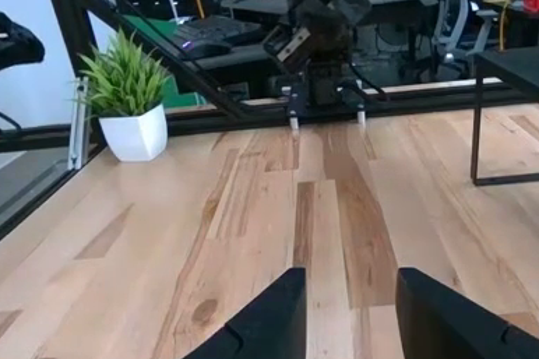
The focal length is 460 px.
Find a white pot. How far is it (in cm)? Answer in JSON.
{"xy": [133, 132], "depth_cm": 61.6}
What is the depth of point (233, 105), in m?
0.74
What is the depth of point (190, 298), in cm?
36.7
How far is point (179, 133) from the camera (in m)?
0.74
